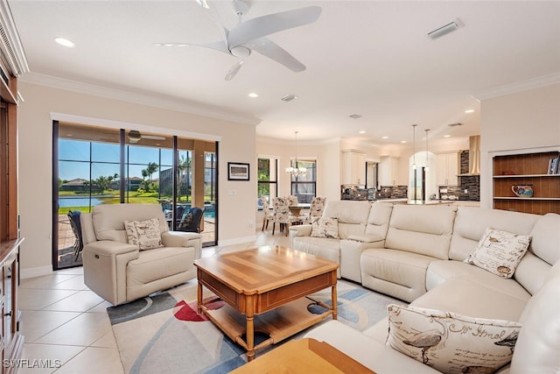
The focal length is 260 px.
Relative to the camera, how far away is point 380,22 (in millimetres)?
2357

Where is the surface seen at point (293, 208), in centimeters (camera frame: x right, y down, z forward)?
(35, 53, 652)

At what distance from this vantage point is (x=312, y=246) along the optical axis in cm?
359

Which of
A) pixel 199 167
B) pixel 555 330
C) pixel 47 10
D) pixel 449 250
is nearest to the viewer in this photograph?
pixel 555 330

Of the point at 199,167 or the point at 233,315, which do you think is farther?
the point at 199,167

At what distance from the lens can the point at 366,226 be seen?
3721mm

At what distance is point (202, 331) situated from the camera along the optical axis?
220 cm

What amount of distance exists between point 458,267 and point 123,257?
3.25 meters

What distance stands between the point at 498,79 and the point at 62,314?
6067 mm

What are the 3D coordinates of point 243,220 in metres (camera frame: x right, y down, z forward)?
(-0.81, 0.75, 5.74)

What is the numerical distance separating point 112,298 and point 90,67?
288 cm

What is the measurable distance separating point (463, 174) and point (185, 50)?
26.9ft

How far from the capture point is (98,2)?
6.95ft

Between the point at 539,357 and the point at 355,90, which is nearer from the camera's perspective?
the point at 539,357

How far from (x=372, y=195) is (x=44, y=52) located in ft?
29.7

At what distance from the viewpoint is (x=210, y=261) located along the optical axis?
8.31ft

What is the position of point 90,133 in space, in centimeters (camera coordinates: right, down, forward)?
(-311, -88, 420)

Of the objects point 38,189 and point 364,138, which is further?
point 364,138

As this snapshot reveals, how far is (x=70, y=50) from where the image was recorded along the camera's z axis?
2902 mm

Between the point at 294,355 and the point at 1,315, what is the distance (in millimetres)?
1773

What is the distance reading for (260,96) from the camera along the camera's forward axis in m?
4.40

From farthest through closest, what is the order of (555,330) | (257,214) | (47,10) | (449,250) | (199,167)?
(257,214)
(199,167)
(449,250)
(47,10)
(555,330)

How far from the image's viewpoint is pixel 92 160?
424cm
